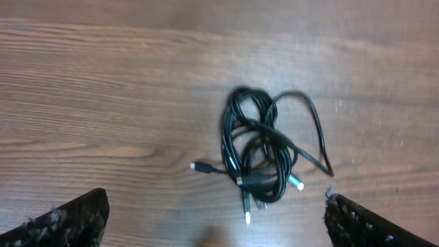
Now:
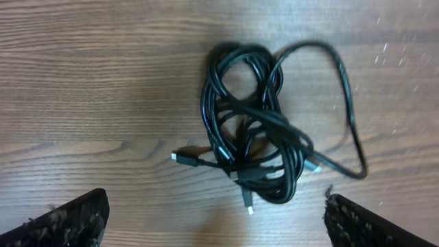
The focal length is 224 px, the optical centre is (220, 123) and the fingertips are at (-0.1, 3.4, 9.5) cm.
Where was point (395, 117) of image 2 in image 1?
[352, 150]
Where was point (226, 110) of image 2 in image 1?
[239, 127]
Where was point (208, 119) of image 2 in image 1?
[225, 135]
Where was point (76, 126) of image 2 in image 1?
[121, 133]
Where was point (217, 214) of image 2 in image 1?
[217, 223]
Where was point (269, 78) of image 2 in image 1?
[268, 110]
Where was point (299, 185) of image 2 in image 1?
[287, 200]
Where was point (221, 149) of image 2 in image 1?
[231, 159]
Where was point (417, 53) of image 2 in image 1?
[360, 108]
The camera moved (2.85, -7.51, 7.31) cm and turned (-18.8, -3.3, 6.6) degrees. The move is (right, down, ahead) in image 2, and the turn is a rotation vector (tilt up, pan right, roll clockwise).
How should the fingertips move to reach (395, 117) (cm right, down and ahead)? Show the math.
In image 1: (352, 150)
Lens distortion: small
With the camera's turn undone = (352, 150) rotated by (18.8, 3.3, -6.6) degrees = (372, 58)
Shift in y = 58 − 117 = -59 px
Pixels from centre = 58 − 123 = -65 px
Depth = (focal length × move down − pixels from centre × move ahead) / shift = (224 × (-7.51) − (-65) × 7.31) / (-59) = (-1682.24 − (-475.15)) / (-59) = -1207.09 / (-59) = 20.5 cm
Right of the camera ≈ 16.3 cm
Down from the camera ≈ -0.6 cm
From the fingertips = (right, down, depth) − fingertips = (16.3, -0.6, 20.5) − (-0.1, 3.4, 9.5) = (16.4, -4.0, 11.0) cm
Would closing now pinch that exact spot? no
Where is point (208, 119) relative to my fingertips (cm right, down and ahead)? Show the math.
In image 1: (225, 135)
Lens distortion: small
With the camera's turn undone = (225, 135) rotated by (18.8, 3.3, -6.6) degrees = (235, 58)
Shift in y = 58 − 119 = -61 px
Pixels from centre = 58 − 123 = -65 px
Depth = (focal length × move down − pixels from centre × move ahead) / shift = (224 × (-7.51) − (-65) × 7.31) / (-61) = (-1682.24 − (-475.15)) / (-61) = -1207.09 / (-61) = 19.8 cm
Right of the camera = (x − centre x) × depth / focal length = (208 − 220) × 19.8 / 224 = -1.1 cm
Down from the camera = (y − centre y) × depth / focal length = (119 − 123) × 19.8 / 224 = -0.4 cm
From the fingertips = (right, down, depth) − fingertips = (-1.1, -0.4, 19.8) − (-0.1, 3.4, 9.5) = (-1.0, -3.8, 10.3) cm
Would closing now pinch that exact spot? no
